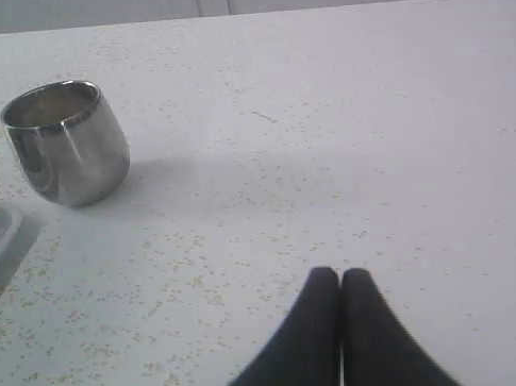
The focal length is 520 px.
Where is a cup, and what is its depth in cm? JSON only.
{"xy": [67, 144], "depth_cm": 36.3}
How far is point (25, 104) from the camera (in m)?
0.397
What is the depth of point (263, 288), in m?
0.341
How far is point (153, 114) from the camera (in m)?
0.509
